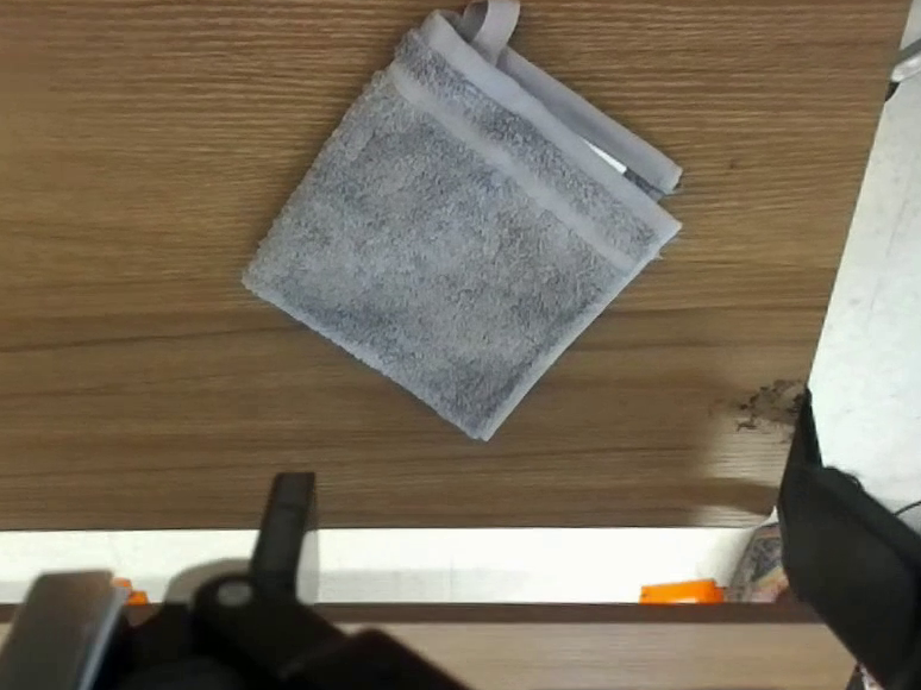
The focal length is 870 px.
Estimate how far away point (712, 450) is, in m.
0.556
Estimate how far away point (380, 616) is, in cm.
47.8
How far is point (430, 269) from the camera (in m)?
0.484
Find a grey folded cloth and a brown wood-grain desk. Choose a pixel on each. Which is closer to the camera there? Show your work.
Grey folded cloth: pixel (463, 232), depth ~ 47.2 cm
Brown wood-grain desk: pixel (6, 336), depth ~ 52.6 cm
Compare the depths: 47.2 < 52.6
Answer: grey folded cloth
